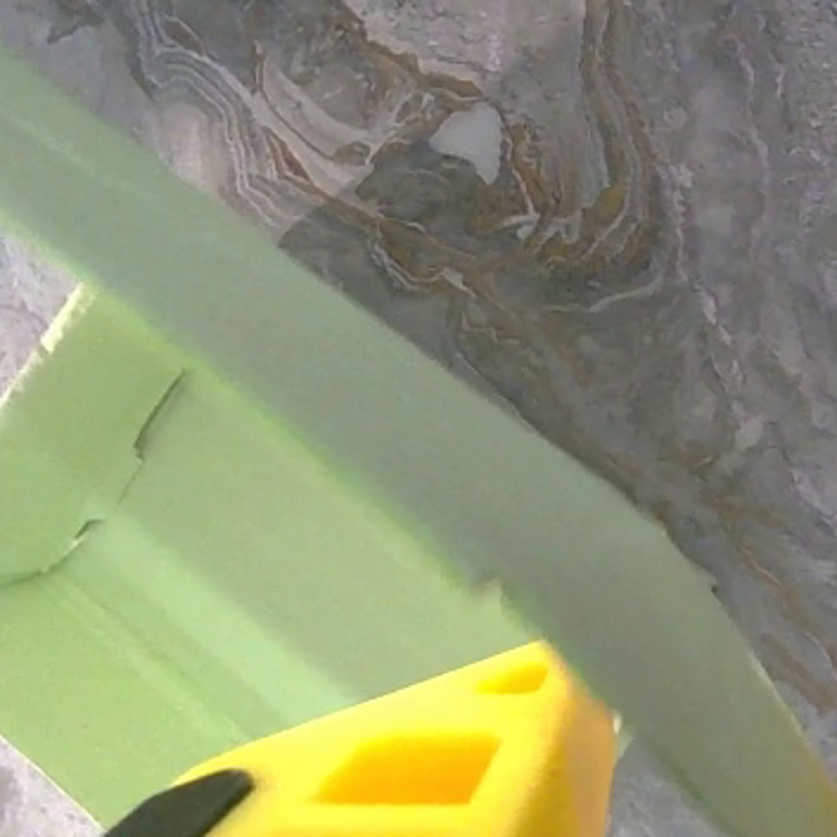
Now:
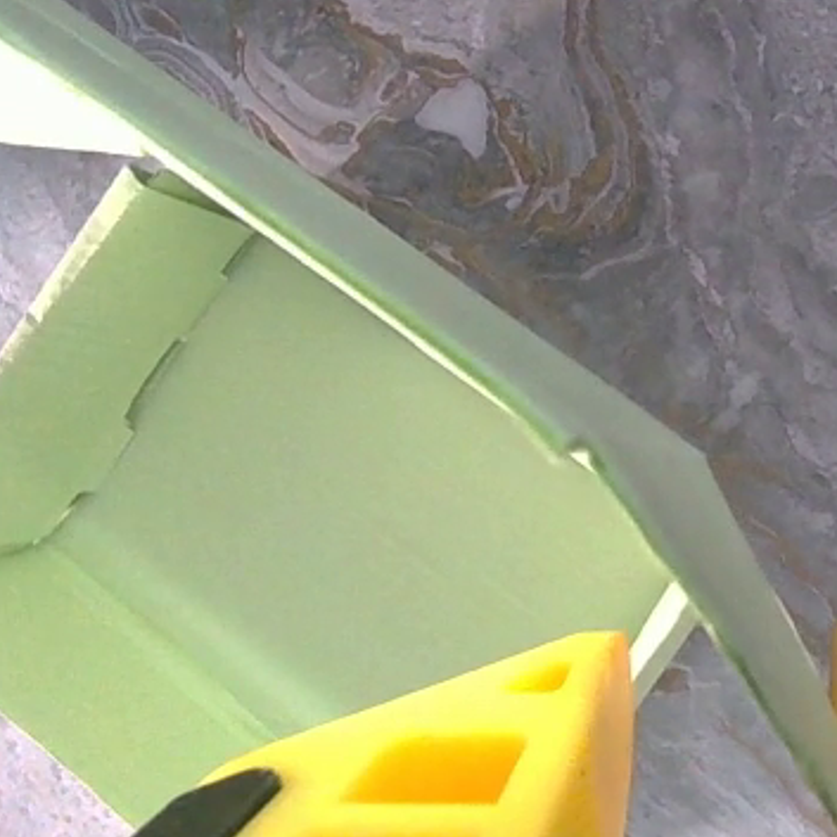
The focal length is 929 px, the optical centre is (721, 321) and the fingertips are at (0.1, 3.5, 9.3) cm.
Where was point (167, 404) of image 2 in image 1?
[175, 430]
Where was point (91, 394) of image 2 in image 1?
[98, 425]
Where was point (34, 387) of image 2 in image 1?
[40, 422]
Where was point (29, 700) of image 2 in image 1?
[28, 717]
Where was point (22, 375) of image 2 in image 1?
[28, 410]
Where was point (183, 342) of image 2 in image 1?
[189, 372]
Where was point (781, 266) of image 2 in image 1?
[792, 306]
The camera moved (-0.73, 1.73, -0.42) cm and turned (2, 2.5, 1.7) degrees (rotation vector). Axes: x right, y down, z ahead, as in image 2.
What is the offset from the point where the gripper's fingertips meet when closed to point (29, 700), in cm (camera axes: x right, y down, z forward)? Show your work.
In image 1: (28, 717)
Lens distortion: small
Without the rotation = (28, 717) rotated by (-2, -2.5, -1.7) degrees = (-36, 793)
Disparity in y = 793 - 700 = 93 px
Pixels from centre = 793 - 321 = 472 px
Depth = (focal length · move down - pixels from centre · move ahead) / disparity = (929 · 1.73 - 472 · (-0.42)) / 93 = (1607.17 - (-198.24)) / 93 = 1805.41 / 93 = 19.4 cm
Right of the camera ≈ -14.6 cm
Down from the camera ≈ 8.1 cm
From the fingertips = (right, down, depth) - fingertips = (-14.6, 8.1, 19.4) - (0.1, 3.5, 9.3) = (-14.7, 4.6, 10.1) cm
Would the fingertips close on that exact spot? no
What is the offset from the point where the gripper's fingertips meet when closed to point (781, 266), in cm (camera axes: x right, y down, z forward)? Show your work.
In image 1: (792, 306)
Lens distortion: small
Without the rotation = (792, 306) rotated by (-2, -2.5, -1.7) degrees = (751, 337)
Disparity in y = 337 - 266 = 71 px
Pixels from centre = 337 - 321 = 16 px
Depth = (focal length · move down - pixels from centre · move ahead) / disparity = (929 · 1.73 - 16 · (-0.42)) / 71 = (1607.17 - (-6.72)) / 71 = 1613.89 / 71 = 22.7 cm
Right of the camera = (x - centre x) · depth / focal length = (781 - 721) · 22.7 / 929 = 1.5 cm
Down from the camera = (y - centre y) · depth / focal length = (266 - 321) · 22.7 / 929 = -1.3 cm
From the fingertips = (right, down, depth) - fingertips = (1.5, -1.3, 22.7) - (0.1, 3.5, 9.3) = (1.4, -4.8, 13.4) cm
Would the fingertips close on that exact spot? no
